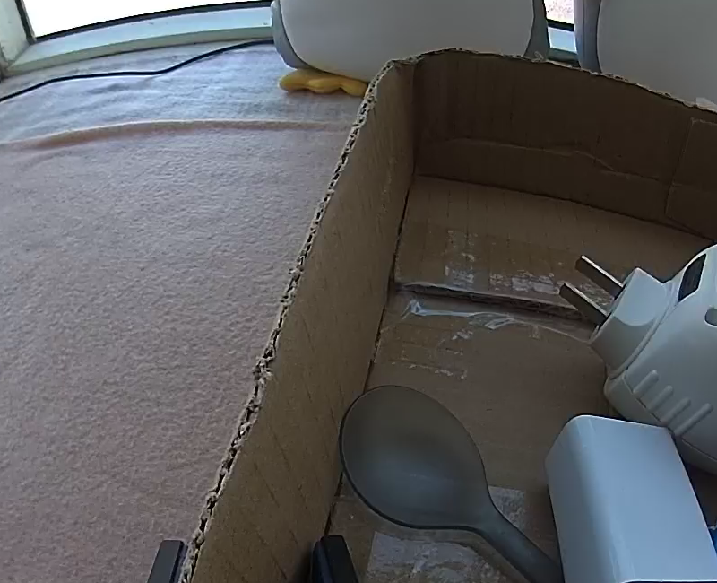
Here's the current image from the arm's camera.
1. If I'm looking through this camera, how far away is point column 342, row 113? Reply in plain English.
The depth is 31.4 cm.
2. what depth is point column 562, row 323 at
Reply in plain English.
About 18.2 cm from the camera.
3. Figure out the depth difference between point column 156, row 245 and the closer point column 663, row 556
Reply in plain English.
By about 12.5 cm.
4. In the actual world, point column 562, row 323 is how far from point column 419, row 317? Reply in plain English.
Around 5.0 cm.
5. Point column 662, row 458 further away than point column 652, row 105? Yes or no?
no
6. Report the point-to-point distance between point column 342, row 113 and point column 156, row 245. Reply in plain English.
roughly 14.8 cm
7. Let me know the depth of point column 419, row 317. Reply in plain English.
Roughly 18.2 cm.
